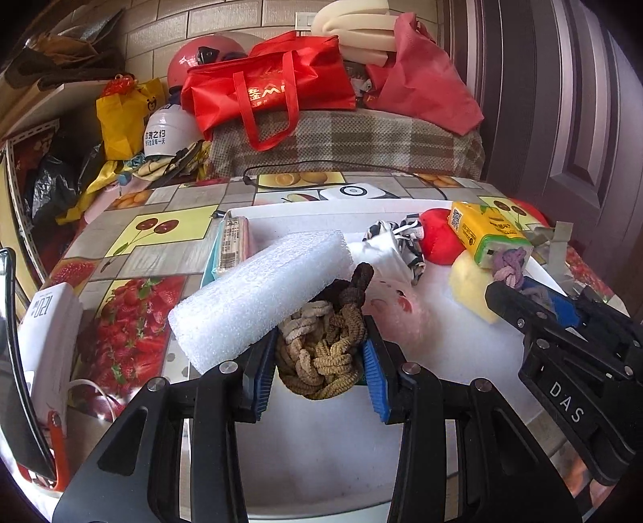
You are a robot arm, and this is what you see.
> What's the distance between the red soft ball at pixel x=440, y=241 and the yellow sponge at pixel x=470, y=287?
About 2.6 inches apart.
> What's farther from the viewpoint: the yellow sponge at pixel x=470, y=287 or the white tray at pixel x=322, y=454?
That's the yellow sponge.
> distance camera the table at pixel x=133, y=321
It's roughly 6.6 inches from the lens.
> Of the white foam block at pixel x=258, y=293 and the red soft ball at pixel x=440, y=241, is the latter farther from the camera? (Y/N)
Y
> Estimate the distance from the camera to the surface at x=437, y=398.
2.4 inches from the camera.
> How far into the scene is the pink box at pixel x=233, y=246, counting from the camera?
It's about 6.5 inches away.
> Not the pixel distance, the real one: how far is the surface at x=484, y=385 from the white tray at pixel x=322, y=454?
Somewhere around 3.5 inches.
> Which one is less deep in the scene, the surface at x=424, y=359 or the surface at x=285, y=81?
Going with the surface at x=424, y=359.
